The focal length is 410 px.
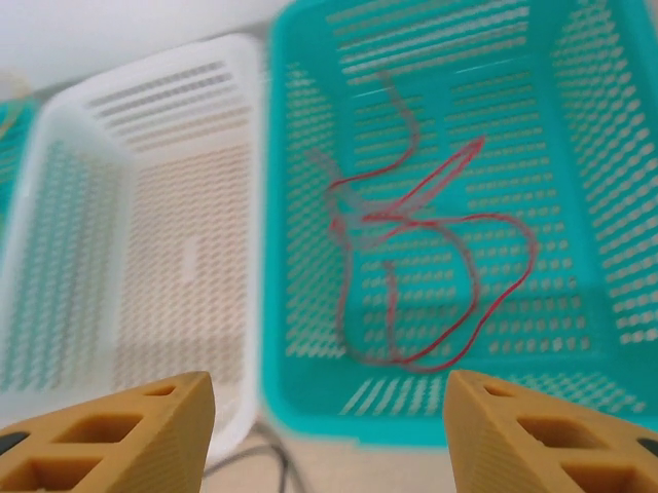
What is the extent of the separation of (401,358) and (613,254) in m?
0.173

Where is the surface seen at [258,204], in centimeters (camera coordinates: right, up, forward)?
(-5.0, 2.9, 30.0)

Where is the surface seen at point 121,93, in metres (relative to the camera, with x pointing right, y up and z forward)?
(-0.211, 0.155, 0.414)

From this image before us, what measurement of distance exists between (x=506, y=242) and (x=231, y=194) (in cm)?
27.5

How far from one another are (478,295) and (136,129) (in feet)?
1.309

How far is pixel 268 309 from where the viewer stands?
272mm

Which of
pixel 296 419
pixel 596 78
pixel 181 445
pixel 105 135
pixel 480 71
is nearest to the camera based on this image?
pixel 181 445

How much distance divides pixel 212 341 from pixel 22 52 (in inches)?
18.25

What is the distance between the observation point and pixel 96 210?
1.471 ft

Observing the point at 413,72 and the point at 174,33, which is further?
the point at 174,33

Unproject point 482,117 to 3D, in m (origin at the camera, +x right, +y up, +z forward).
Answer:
(0.144, 0.117, 0.372)

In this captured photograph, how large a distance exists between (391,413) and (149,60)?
0.380 meters

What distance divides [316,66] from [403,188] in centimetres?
14.2

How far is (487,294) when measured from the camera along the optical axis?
12.78 inches

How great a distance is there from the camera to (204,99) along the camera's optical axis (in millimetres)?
416

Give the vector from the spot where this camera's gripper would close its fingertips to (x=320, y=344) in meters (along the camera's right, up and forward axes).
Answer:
(-0.005, -0.043, 0.216)

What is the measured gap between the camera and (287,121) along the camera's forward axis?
32.8cm

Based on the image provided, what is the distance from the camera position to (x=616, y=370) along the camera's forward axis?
0.878ft

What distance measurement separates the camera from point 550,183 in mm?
334

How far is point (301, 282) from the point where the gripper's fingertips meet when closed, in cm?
21.1

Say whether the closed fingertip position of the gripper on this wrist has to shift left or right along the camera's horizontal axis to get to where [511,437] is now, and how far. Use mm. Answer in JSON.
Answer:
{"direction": "right", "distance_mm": 29}

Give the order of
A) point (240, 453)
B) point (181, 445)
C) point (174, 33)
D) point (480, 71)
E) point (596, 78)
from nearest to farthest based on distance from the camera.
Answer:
point (181, 445) < point (596, 78) < point (240, 453) < point (480, 71) < point (174, 33)

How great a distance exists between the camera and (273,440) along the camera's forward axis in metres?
0.351

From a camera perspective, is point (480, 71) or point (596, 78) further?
point (480, 71)

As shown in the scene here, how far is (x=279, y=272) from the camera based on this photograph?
0.919ft

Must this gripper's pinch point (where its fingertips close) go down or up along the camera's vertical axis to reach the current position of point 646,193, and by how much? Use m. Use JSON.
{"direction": "up", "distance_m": 0.065}

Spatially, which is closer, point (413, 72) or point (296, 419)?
point (296, 419)
